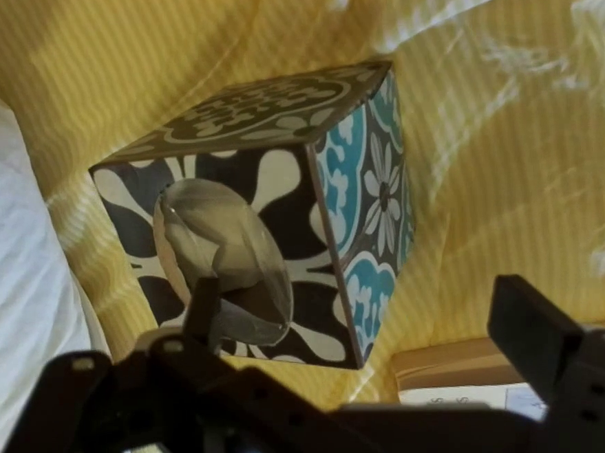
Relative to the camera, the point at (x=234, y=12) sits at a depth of 29.5 cm.
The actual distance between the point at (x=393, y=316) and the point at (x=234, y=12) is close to 22.4 cm.
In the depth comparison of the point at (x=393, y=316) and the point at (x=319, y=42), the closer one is the point at (x=319, y=42).
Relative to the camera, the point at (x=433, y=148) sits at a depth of 30.1 cm.
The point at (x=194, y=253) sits 22.5 cm from the camera.
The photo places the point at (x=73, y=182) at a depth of 35.5 cm.
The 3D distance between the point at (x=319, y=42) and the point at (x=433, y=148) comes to 9.0 cm.
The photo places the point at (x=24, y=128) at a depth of 34.4 cm.
